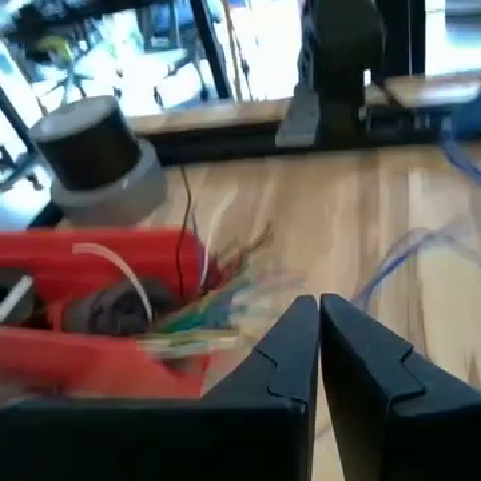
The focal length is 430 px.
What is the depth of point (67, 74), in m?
3.070
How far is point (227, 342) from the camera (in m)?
0.288
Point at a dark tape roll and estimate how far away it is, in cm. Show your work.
Location: (82, 135)
Edges: (48, 163), (126, 125)
Span in pixels = sqrt((126 - 48)**2 + (163 - 125)**2) = 87 px
Actual span ~ 9.8 cm
Depth = focal length * actual span / span in pixels = 430 * 9.8 / 87 = 48.4 cm
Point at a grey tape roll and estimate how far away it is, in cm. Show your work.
Location: (118, 205)
Edges: (66, 216), (160, 169)
Span in pixels = sqrt((160 - 66)**2 + (216 - 169)**2) = 105 px
Actual span ~ 12.5 cm
Depth = focal length * actual span / span in pixels = 430 * 12.5 / 105 = 51.2 cm
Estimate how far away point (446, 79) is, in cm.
58.7
